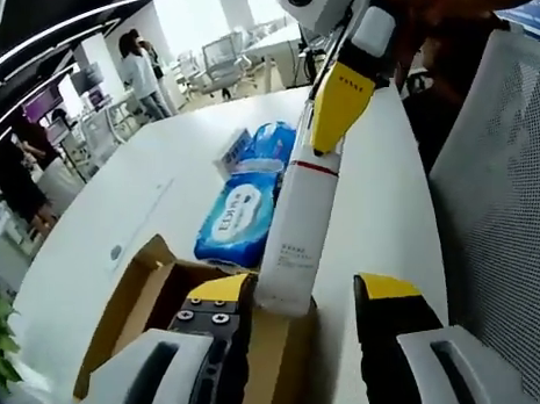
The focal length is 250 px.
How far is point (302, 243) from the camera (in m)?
0.119
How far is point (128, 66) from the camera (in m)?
2.270
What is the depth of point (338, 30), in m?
0.181
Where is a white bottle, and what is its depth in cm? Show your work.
Position in the image: (299, 231)
Edge pixels: (272, 224), (324, 236)
Size in the image = sqrt((324 - 272)^2 + (236 - 224)^2) = 53 px
Physical size: about 2.7 cm
Distance = focal length * physical size / size in the image = 250 * 2.7 / 53 = 12.7 cm
